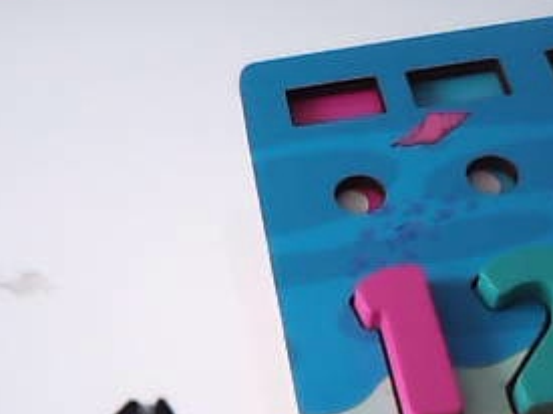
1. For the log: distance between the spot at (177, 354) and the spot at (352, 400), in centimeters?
Roughly 8.2cm.
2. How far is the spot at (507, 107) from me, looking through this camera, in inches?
Somewhere near 9.3in.
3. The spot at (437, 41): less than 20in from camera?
yep
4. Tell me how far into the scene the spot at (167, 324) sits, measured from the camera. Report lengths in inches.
10.6in from the camera.
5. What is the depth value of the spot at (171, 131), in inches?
14.5in or so.
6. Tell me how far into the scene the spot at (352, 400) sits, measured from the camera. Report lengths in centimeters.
About 18.9cm from the camera.
